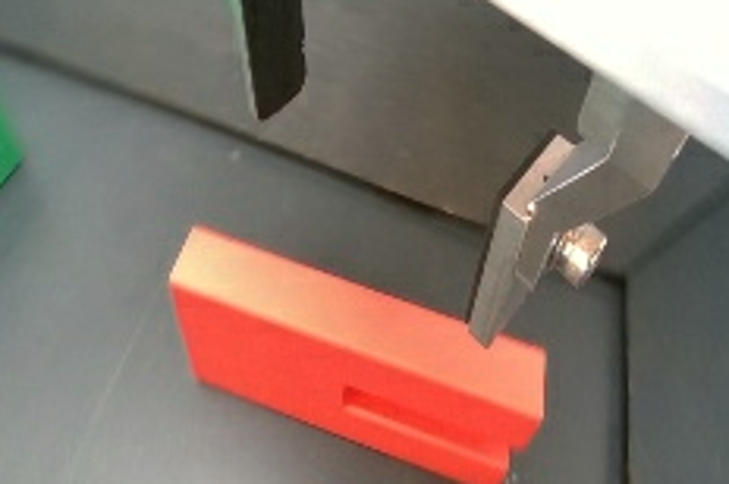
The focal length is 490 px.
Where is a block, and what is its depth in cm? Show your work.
Location: (384, 372)
Edges: (172, 298), (536, 429)
Size in the image = √((536 − 172)² + (429 − 298)²) = 387 px
Actual size ≈ 14.9 cm
Depth = focal length × actual size ÷ size in the image = 490 × 14.9 ÷ 387 = 18.9 cm
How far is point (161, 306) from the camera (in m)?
0.26
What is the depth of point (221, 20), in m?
0.31
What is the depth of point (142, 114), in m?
0.33
